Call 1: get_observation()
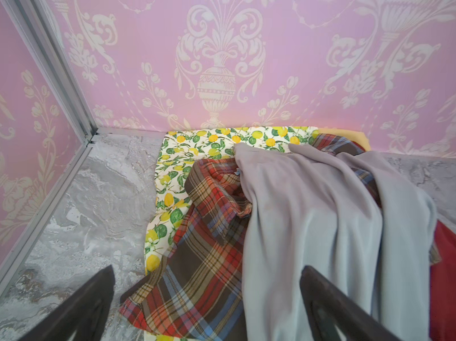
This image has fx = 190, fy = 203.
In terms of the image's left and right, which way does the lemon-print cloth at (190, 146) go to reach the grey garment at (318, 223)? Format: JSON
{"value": "right"}
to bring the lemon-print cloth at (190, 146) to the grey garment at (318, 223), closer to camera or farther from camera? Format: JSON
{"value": "closer"}
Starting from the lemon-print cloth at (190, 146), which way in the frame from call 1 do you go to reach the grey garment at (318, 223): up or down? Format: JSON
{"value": "down"}
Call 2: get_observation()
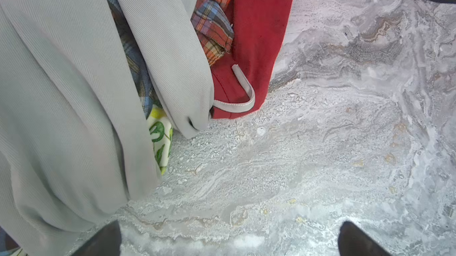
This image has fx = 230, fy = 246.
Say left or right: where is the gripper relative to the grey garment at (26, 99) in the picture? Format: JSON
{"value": "right"}
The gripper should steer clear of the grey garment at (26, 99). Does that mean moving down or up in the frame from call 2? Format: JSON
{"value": "down"}
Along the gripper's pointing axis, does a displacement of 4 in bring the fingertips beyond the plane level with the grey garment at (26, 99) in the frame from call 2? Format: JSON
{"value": true}
